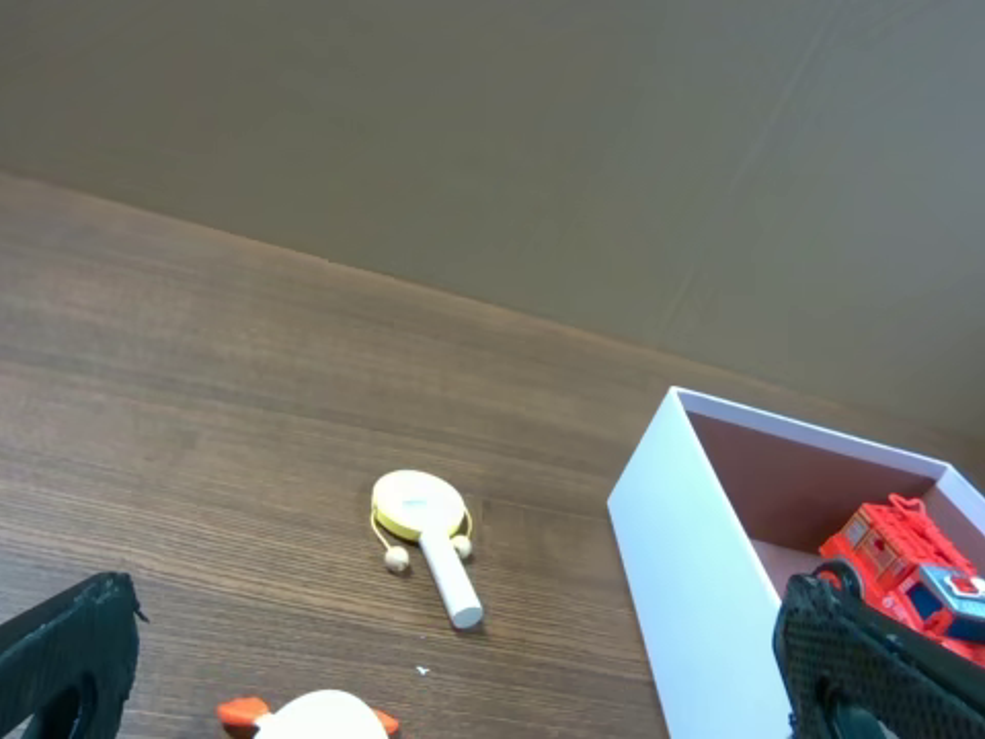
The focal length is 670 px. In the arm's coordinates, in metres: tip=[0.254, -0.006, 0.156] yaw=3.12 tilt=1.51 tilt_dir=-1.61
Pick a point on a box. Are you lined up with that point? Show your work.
Box: at (686, 555)
Going straight down, the gripper lands: below the picture
Offset right in the picture ≈ 0.143 m
Offset up in the picture ≈ 0.158 m
Picture right, in the arm's axes = (cos(yaw), sin(yaw)) = (cos(3.12), sin(3.12)) = (-1.000, 0.022)
Picture up, in the arm's axes = (-sin(yaw), cos(yaw)) = (-0.022, -1.000)
Move = offset right × picture right + offset up × picture up = 0.143 × (-1.000, 0.022) + 0.158 × (-0.022, -1.000) = (-0.146, -0.155) m
Target = tip + move = (0.254, -0.006) + (-0.146, -0.155) = (0.108, -0.161) m
Distance to move = √((-0.146)² + (-0.155)²) = 0.213 m
Lined up (within 0.02 m)? 0.213 ≥ 0.02, so no
